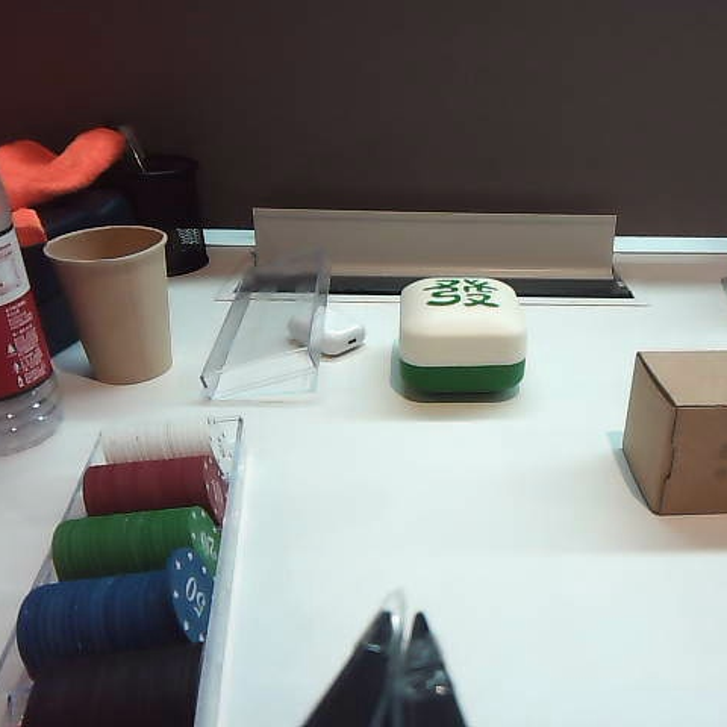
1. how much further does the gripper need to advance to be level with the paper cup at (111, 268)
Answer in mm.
343 millimeters.
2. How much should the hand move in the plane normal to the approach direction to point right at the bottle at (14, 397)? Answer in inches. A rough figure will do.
Left by 10 inches, then down by 5 inches.
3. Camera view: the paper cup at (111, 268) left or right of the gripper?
Left.
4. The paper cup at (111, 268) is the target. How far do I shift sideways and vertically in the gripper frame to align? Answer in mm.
Left by 217 millimeters, then down by 78 millimeters.
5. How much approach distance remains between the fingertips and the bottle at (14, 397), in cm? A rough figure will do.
27 centimeters.
